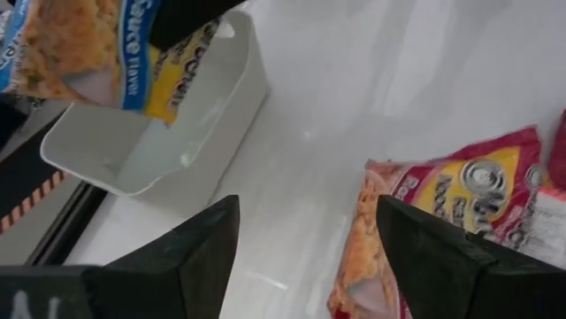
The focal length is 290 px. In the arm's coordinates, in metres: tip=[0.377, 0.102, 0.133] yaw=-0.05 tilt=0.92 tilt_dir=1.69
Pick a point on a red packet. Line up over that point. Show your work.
Red packet: at (442, 208)
Going straight down, the gripper lands at: (334, 267)
Error right in the image ≈ 0.069 m
Error up in the image ≈ 0.022 m
Image right, in the arm's axes = (cos(yaw), sin(yaw)) = (cos(-0.05), sin(-0.05)) = (0.999, -0.050)
Image up, in the arm's axes = (-sin(yaw), cos(yaw)) = (0.050, 0.999)
Move = error right × image right + error up × image up = 0.069 × (0.999, -0.050) + 0.022 × (0.050, 0.999) = (0.070, 0.019) m
New position = tip + move = (0.377, 0.102) + (0.070, 0.019) = (0.447, 0.121) m
Length of the move = √(0.070² + 0.019²) = 0.073 m
Lined up to begin with (within 0.02 m)? 0.073 ≥ 0.02, so no
